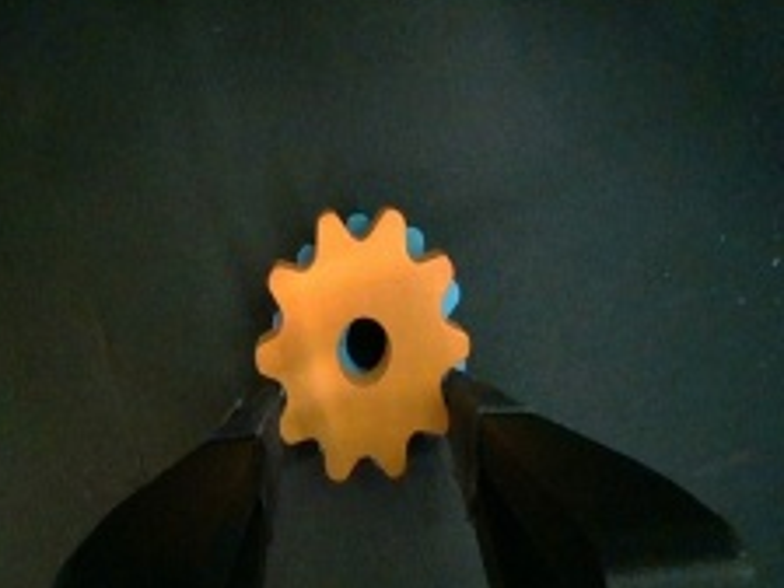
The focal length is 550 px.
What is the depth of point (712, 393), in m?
0.165
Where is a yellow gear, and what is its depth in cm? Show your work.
Pixel: (351, 414)
Opposite edges: (256, 351), (466, 338)
Apparent size = sqrt((466 - 256)^2 + (351 - 338)^2) = 210 px
Physical size: about 5.1 cm
Distance from the camera = focal length * physical size / apparent size = 550 * 5.1 / 210 = 13.4 cm
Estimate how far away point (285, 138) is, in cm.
15.6
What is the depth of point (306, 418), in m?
0.136
